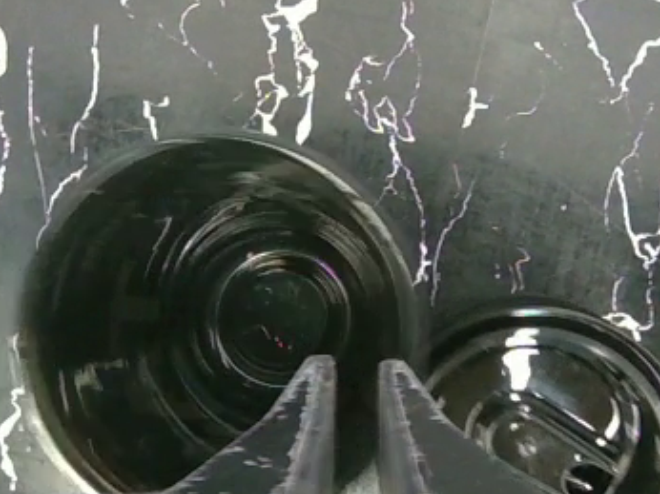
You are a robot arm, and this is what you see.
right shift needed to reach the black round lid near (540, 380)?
yes
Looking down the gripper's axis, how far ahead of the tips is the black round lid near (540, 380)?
4.4 centimetres
